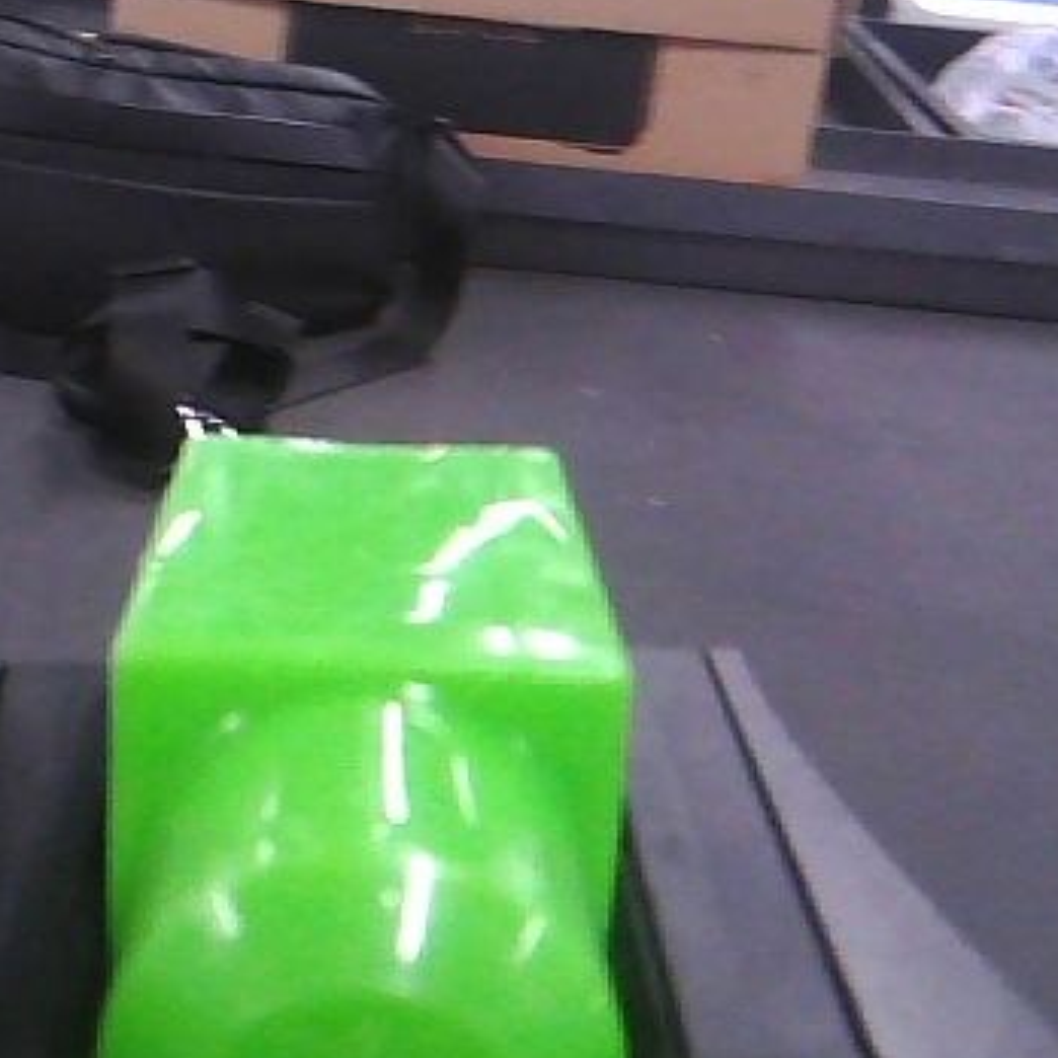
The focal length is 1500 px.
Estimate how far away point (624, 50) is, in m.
0.943
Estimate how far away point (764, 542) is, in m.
0.716
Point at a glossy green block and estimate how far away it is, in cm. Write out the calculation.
Pixel: (372, 679)
Edges: (115, 778), (625, 787)
Apparent size = sqrt((625 - 115)^2 + (787 - 778)^2) = 510 px
Actual size ≈ 3.1 cm
Depth = focal length * actual size / apparent size = 1500 * 3.1 / 510 = 9.1 cm
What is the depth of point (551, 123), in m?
0.962
